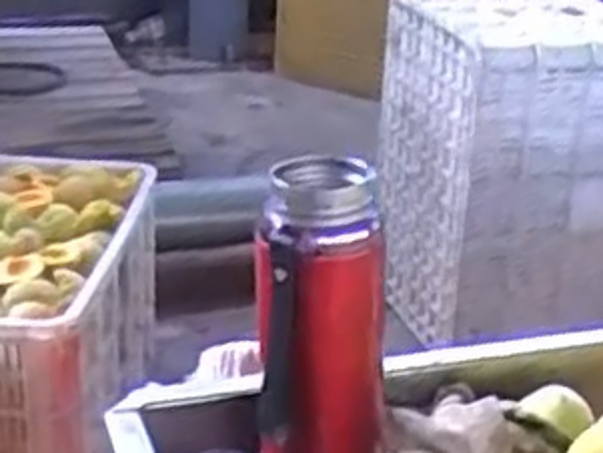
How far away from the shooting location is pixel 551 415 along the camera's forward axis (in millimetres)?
814

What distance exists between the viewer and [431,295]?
162.7cm

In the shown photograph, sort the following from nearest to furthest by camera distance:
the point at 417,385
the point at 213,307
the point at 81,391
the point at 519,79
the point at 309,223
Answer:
the point at 309,223, the point at 417,385, the point at 81,391, the point at 519,79, the point at 213,307

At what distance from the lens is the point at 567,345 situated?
2.853 ft

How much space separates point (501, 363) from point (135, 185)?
706 millimetres

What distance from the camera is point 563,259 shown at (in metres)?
1.59

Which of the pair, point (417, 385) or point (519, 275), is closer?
point (417, 385)

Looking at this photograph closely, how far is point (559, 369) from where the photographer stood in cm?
87.5

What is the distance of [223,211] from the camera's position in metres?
1.90

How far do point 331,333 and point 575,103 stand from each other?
895mm

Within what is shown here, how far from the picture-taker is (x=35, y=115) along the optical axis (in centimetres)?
237.0

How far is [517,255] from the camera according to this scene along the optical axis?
1.57 meters

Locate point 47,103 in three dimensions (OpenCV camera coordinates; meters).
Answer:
(-0.508, -0.246, 2.395)

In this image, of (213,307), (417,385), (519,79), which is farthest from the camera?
(213,307)

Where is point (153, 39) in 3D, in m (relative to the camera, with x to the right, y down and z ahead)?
(-0.323, -0.408, 2.610)

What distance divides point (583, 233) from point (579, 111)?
6.44 inches

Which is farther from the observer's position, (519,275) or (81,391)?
(519,275)

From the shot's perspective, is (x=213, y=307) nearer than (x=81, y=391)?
No

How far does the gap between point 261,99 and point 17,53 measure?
548 mm

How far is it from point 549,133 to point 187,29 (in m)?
1.24

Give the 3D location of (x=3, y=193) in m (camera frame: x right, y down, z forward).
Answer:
(-0.368, -0.041, 1.478)

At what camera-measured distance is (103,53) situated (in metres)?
2.62

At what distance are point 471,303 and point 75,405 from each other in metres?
0.60
